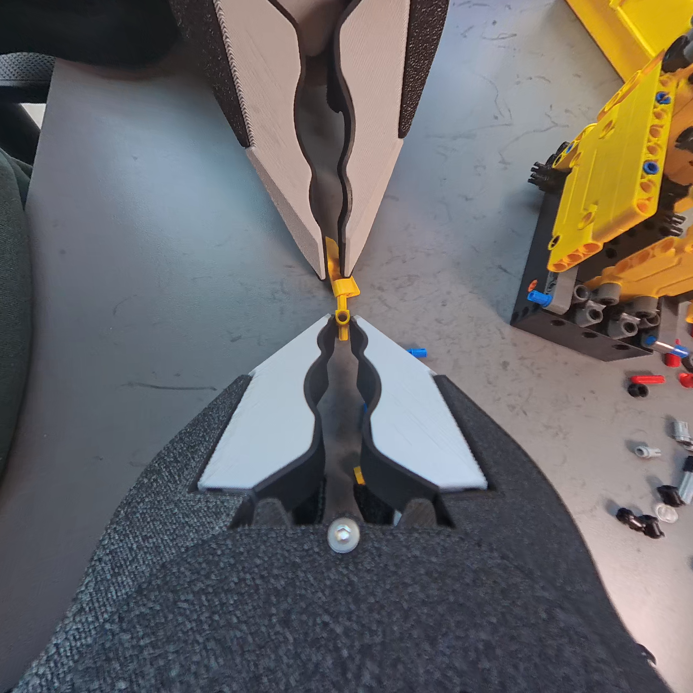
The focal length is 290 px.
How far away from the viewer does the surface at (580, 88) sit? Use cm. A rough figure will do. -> ~20 cm
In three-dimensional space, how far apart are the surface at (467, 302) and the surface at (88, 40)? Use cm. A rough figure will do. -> ~26 cm
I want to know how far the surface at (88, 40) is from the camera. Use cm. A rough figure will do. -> ~17 cm
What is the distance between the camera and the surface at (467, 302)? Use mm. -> ~163 mm
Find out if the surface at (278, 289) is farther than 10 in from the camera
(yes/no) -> No
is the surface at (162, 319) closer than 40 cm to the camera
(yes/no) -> Yes
